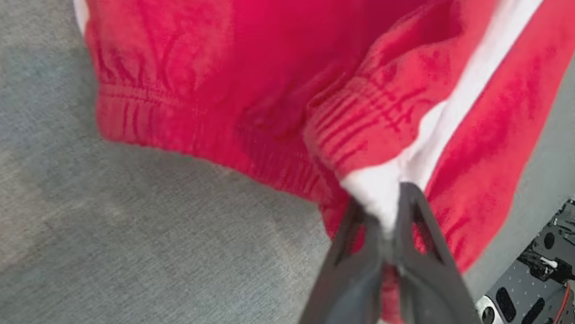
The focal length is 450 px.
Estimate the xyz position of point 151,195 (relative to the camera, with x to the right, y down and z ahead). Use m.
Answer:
(-0.050, 0.013, 0.188)

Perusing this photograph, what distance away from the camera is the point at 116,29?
163 mm

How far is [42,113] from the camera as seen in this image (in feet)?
0.566

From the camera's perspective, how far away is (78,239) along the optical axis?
17.8 cm

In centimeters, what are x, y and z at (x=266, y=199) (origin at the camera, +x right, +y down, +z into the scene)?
(-0.8, 1.6, 20.8)

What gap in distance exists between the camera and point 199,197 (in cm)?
19.6

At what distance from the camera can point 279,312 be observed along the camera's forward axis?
0.715 ft

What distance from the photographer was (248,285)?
208 mm

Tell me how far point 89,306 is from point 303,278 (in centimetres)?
8.8

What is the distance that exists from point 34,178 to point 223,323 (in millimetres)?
91

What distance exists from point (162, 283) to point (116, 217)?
3.2cm

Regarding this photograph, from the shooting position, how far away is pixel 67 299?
0.583ft

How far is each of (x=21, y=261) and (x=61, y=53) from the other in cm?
7.2

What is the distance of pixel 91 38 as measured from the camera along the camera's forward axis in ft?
0.556

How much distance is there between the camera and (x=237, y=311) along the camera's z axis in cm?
20.7

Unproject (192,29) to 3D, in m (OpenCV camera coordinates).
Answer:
(-0.032, -0.047, 0.170)
